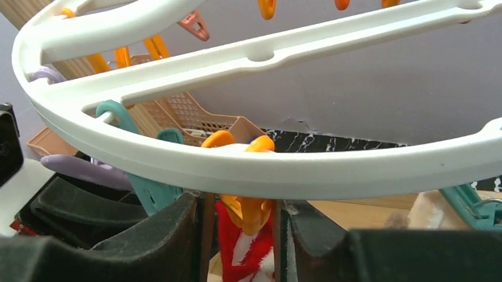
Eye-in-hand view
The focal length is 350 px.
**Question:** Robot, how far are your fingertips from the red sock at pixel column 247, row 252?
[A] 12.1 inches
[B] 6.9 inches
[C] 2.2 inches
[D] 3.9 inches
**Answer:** [C] 2.2 inches

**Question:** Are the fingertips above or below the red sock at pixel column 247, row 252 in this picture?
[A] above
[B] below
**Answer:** [A] above

